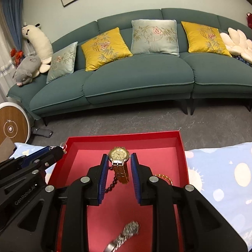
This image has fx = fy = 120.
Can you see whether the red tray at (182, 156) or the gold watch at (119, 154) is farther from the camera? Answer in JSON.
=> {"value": "red tray"}
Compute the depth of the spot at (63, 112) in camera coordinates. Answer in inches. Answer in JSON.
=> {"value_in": 34.8}
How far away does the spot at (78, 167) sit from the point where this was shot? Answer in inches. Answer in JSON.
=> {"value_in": 9.6}
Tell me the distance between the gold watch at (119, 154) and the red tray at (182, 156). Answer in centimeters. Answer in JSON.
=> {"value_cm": 11.4}
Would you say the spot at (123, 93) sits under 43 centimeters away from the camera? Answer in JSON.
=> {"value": false}
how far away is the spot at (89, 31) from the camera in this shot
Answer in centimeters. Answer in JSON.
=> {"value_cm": 96.3}
